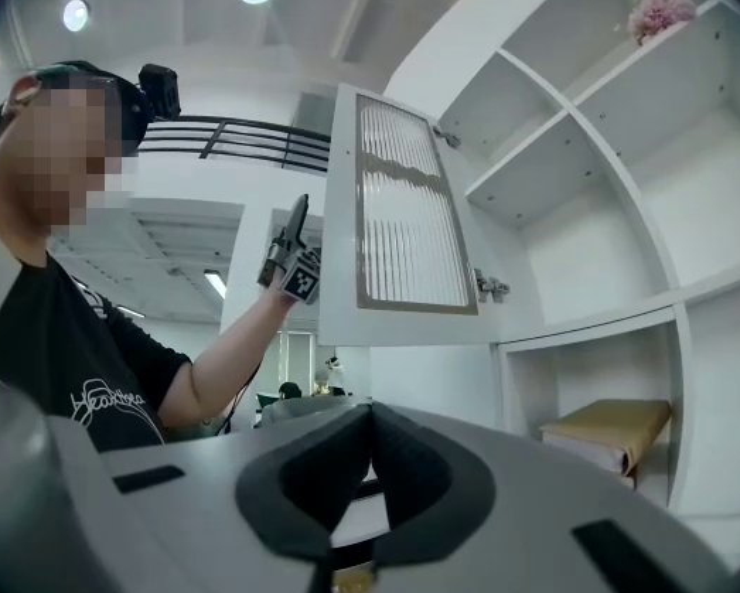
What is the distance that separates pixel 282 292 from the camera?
1.142ft

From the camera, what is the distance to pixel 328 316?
0.786 ft

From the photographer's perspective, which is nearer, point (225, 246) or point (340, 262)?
point (340, 262)

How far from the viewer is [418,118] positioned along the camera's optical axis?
0.480 meters

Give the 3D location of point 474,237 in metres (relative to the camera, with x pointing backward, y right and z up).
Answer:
(-0.389, 0.207, 0.118)

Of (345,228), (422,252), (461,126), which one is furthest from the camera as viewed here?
(461,126)

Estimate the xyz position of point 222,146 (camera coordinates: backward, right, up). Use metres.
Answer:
(-1.647, -1.483, 1.520)

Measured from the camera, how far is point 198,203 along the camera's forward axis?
1.277 m

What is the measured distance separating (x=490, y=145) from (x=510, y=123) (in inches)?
3.83

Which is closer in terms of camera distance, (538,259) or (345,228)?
(345,228)

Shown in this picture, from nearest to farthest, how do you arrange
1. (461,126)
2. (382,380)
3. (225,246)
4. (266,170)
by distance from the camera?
1. (461,126)
2. (382,380)
3. (266,170)
4. (225,246)

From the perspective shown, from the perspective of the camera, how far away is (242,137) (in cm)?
176.4

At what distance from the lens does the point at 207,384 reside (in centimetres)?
29.9

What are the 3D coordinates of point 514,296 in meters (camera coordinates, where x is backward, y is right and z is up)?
(-0.391, 0.298, 0.001)

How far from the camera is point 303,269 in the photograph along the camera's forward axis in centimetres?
32.0

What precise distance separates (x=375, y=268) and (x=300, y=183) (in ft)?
5.645

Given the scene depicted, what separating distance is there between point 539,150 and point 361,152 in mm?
330

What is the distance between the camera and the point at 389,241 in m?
0.307

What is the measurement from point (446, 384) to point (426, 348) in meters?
0.180

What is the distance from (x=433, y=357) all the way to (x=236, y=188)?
69.17 inches

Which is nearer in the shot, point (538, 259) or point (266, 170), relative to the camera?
point (538, 259)

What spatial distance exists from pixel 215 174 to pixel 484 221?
191.3cm

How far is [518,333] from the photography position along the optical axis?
0.297 m
